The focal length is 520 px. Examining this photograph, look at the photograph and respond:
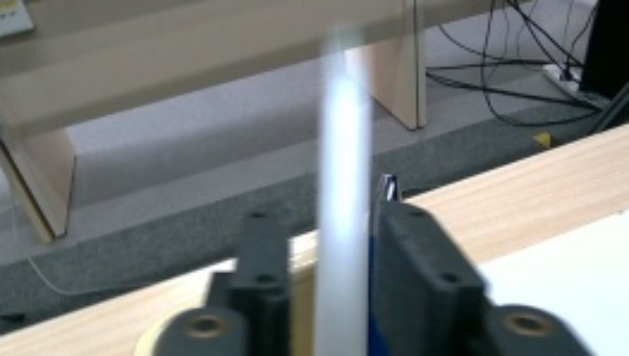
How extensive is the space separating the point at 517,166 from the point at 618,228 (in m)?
0.107

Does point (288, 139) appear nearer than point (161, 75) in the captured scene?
No

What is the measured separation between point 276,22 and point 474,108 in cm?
76.2

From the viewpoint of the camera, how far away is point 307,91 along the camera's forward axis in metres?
2.139

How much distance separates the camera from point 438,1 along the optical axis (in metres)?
1.551

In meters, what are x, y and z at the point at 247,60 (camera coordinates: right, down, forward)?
(-0.188, -0.326, 1.465)

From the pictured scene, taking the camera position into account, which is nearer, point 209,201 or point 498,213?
point 498,213

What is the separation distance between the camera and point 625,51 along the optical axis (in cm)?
134.5

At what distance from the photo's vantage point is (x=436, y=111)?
1813mm

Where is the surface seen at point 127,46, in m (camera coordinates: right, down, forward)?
(-0.485, -0.341, 1.347)

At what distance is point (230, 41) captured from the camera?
142.6 centimetres

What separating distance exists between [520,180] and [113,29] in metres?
1.208

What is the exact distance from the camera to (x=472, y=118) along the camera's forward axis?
1.738m

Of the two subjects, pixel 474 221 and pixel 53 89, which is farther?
pixel 53 89

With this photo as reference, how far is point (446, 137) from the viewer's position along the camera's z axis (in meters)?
1.671

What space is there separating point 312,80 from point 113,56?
1.014m

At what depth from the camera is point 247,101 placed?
2140 mm

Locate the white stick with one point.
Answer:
(340, 280)
